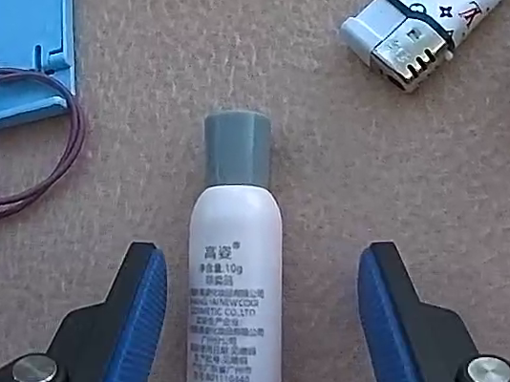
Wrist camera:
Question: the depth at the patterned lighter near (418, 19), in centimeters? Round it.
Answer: about 13 cm

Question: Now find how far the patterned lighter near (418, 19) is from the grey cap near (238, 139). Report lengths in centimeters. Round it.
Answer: about 5 cm

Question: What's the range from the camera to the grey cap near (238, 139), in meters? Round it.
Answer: about 0.13 m

